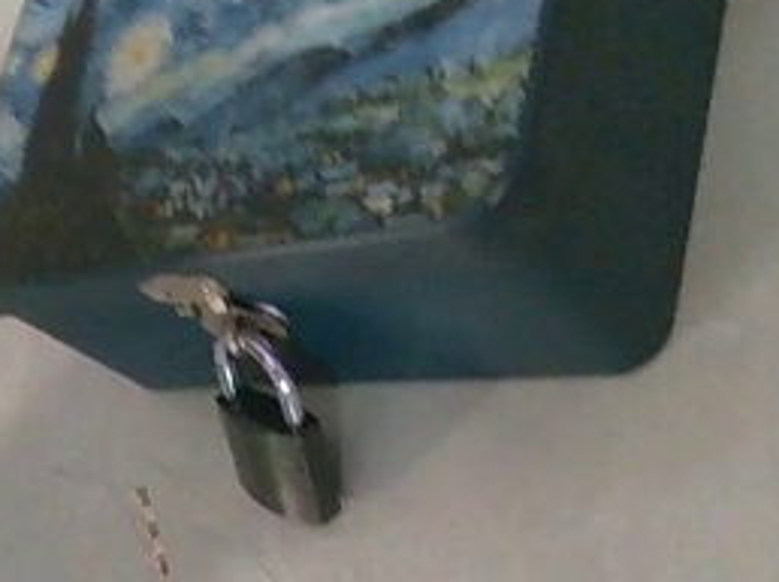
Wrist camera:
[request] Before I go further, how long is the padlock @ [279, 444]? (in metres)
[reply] 0.050 metres.
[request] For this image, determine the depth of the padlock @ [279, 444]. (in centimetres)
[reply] 27.9 centimetres.
